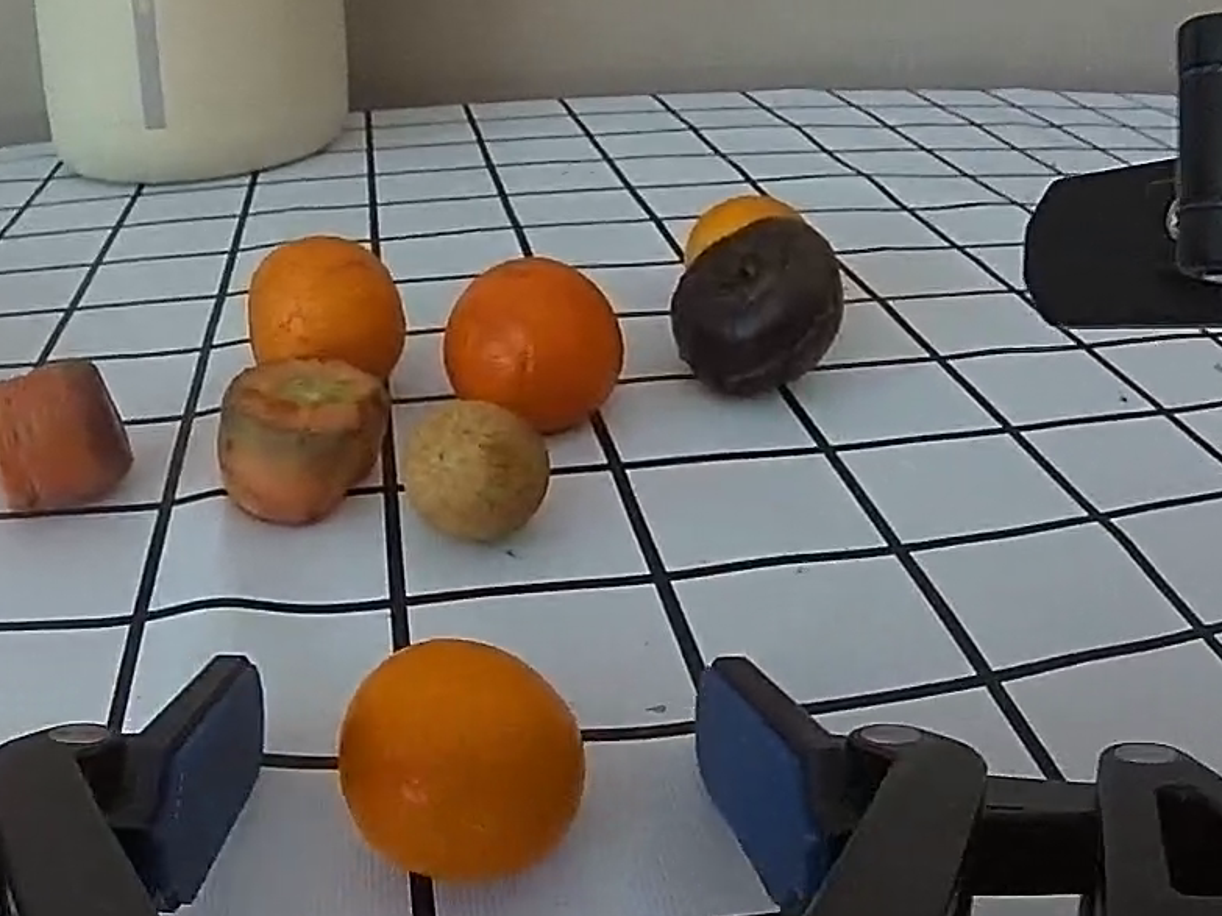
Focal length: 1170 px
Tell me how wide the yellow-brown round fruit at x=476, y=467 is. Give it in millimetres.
I'd say 27 millimetres.
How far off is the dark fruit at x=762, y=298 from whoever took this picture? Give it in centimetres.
Roughly 25.7 centimetres from the viewpoint.
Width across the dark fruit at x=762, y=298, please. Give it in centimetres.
Close to 4.3 centimetres.
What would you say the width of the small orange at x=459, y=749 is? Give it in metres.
It's about 0.029 metres across.
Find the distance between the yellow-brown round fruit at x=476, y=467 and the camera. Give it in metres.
It's roughly 0.206 metres from the lens.
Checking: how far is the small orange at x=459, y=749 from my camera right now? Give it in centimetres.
Estimated at 12.7 centimetres.
